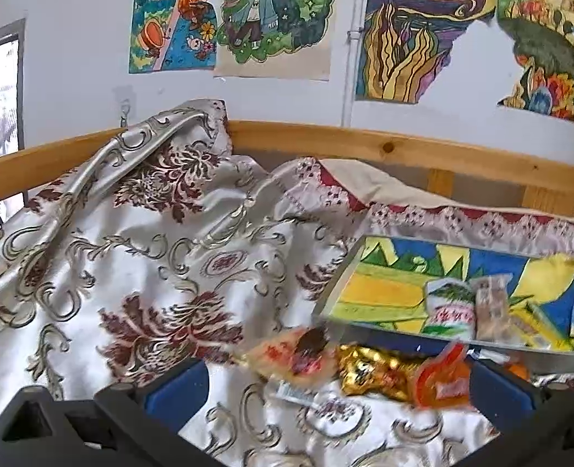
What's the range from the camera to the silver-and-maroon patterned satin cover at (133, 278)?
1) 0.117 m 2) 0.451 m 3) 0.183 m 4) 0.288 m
2)
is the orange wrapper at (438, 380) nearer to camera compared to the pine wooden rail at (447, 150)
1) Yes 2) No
1)
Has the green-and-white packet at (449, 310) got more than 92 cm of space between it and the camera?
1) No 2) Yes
1)
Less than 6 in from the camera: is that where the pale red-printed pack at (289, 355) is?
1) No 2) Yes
1)
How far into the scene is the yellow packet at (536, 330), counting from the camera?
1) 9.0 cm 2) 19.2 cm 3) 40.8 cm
3)
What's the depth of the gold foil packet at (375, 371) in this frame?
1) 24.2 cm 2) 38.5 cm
2)
